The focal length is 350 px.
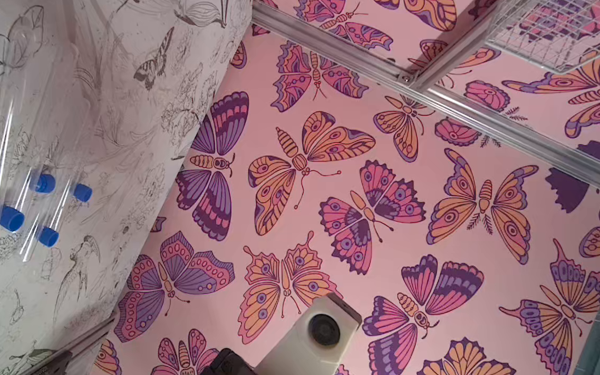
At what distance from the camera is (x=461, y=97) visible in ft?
2.85

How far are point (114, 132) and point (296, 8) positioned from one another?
21.63 inches

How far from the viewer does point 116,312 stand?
725 mm

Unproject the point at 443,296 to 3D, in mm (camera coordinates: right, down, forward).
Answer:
(295, 221, 845)

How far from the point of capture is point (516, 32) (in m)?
0.66

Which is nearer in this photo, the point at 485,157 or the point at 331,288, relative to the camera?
the point at 331,288

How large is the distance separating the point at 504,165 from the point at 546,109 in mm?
130

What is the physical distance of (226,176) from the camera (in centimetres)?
79.6

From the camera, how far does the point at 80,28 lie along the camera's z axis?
0.25m

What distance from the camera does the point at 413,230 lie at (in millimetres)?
850

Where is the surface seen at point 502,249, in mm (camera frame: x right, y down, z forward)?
(420, 126, 876)

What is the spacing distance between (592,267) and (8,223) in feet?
3.51

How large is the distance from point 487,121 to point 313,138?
377 mm

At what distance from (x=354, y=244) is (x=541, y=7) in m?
0.48

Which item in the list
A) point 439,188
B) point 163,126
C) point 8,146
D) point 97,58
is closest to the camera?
point 8,146

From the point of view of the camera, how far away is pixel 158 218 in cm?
76.4

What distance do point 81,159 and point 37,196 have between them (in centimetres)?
5.4

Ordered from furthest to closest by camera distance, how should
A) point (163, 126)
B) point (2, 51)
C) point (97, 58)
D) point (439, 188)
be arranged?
point (439, 188)
point (163, 126)
point (97, 58)
point (2, 51)

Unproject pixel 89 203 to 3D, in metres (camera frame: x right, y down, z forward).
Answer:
(-0.255, 0.018, 0.387)

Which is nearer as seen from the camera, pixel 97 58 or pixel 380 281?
pixel 97 58

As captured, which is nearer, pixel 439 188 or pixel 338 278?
pixel 338 278

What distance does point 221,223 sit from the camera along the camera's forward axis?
78.3cm

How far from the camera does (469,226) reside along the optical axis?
2.855ft
